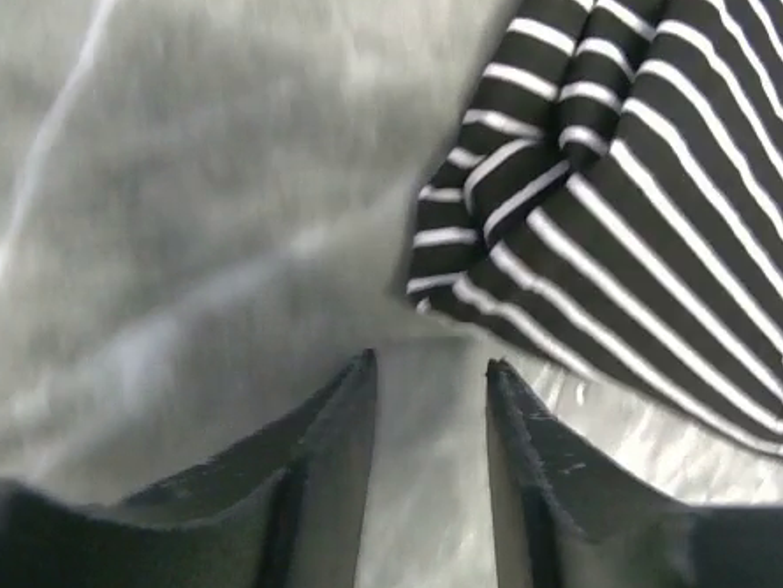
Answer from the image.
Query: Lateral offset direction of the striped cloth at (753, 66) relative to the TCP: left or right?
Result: Looks like right.
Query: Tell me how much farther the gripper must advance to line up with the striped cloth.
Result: 6.8 centimetres.
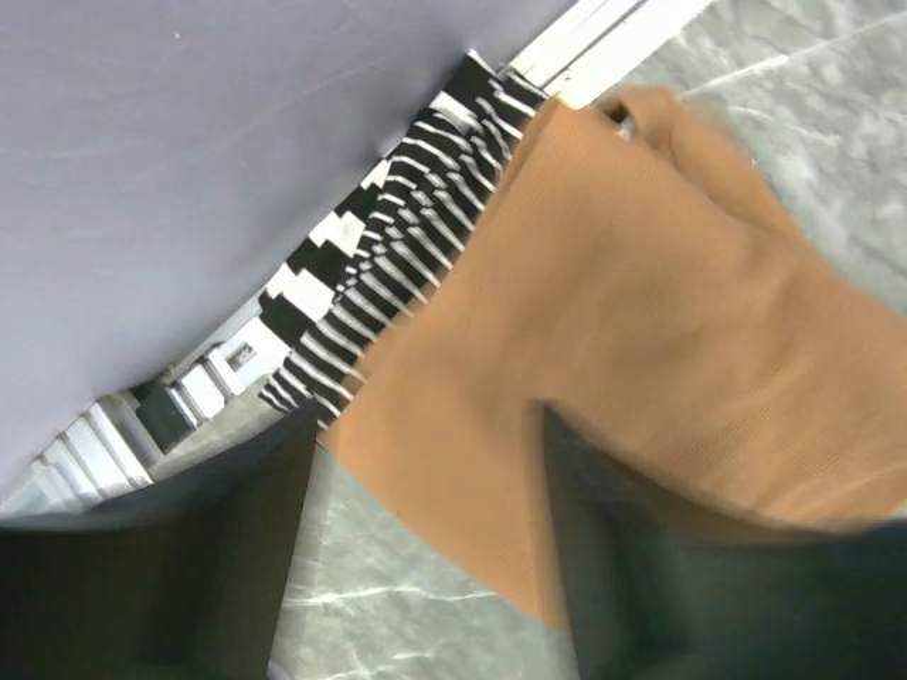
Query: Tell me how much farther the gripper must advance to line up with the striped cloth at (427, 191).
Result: 12.4 centimetres.
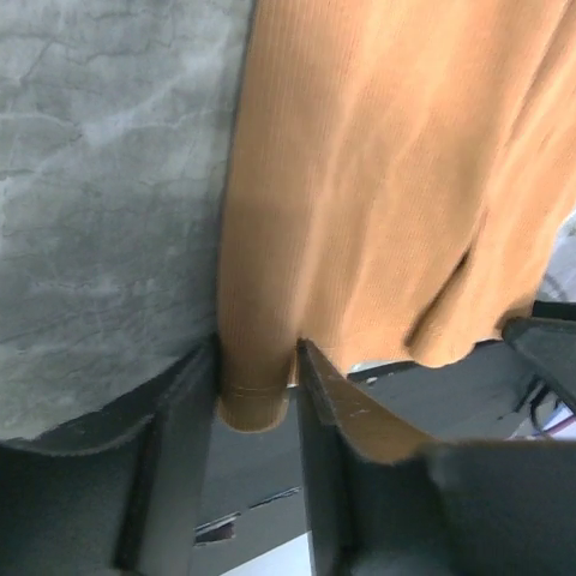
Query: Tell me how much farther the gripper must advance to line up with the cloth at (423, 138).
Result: 5.6 centimetres.
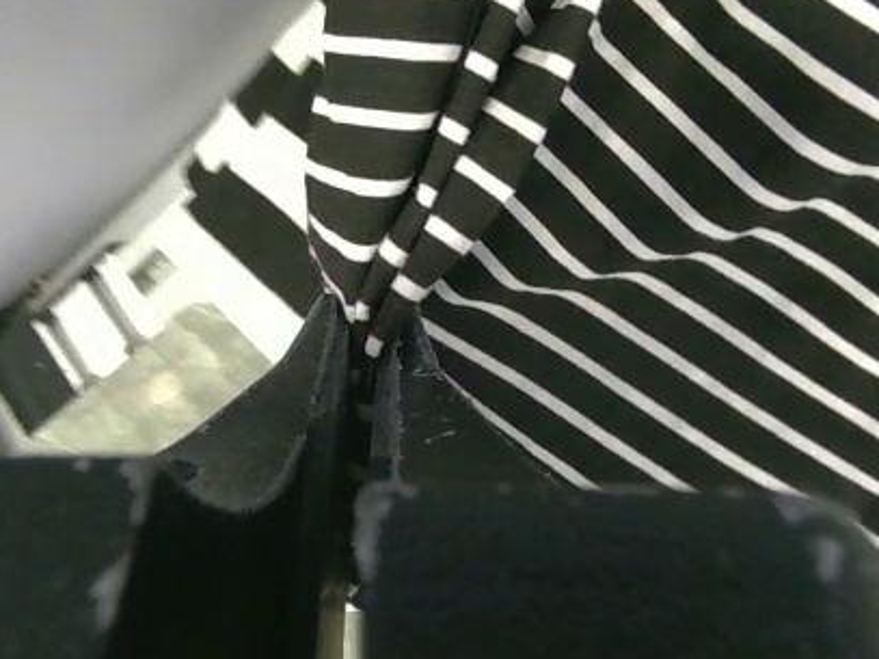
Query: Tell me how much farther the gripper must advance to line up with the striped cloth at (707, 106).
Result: 4.5 centimetres.
